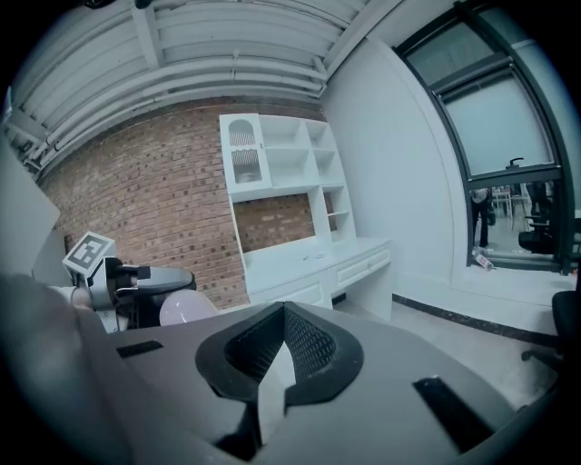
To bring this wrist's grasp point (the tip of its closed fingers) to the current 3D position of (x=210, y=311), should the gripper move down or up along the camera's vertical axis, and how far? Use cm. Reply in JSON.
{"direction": "down", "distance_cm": 4.2}

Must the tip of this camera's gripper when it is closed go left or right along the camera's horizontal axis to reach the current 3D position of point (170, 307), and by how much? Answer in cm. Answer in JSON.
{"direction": "left", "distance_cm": 13.2}

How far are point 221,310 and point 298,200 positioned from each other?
126.4 cm

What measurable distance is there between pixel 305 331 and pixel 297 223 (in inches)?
49.80

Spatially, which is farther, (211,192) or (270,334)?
(211,192)

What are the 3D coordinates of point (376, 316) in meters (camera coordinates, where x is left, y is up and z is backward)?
(-0.793, -0.772, -1.015)

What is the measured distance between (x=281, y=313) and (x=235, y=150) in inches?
40.79

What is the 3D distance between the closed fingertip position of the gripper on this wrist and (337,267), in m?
0.644

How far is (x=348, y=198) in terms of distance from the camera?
1.163 meters

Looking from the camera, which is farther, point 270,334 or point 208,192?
point 208,192

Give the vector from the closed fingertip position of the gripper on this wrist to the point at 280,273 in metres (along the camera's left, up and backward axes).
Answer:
(0.041, -0.158, -0.569)

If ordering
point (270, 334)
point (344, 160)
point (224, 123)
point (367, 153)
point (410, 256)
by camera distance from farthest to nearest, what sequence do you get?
point (344, 160)
point (367, 153)
point (410, 256)
point (224, 123)
point (270, 334)

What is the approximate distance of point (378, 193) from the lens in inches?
43.65

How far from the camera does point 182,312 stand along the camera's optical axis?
0.383 feet

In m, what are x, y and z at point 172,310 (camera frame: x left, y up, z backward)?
(0.133, -0.089, -0.116)

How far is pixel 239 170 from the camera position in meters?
0.850

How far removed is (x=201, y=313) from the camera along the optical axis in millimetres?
126

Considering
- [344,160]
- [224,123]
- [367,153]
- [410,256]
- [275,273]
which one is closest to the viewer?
[275,273]

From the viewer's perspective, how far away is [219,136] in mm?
1068

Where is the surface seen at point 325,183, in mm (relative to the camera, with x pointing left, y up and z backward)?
(-299, 410, -1088)

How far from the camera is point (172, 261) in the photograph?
36.77 inches

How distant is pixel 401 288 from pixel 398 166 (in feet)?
3.602

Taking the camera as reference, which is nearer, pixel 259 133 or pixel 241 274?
pixel 259 133

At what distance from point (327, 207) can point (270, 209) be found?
0.617 m

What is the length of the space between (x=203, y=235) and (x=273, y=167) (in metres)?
0.858

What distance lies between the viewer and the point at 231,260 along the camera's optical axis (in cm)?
111.4

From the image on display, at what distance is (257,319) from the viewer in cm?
7.7
